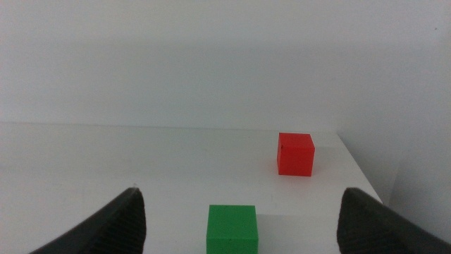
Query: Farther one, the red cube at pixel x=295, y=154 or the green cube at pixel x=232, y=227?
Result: The red cube
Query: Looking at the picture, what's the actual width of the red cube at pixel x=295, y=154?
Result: 2.1 inches
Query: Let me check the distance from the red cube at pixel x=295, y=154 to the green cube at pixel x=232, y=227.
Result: 8.0 inches
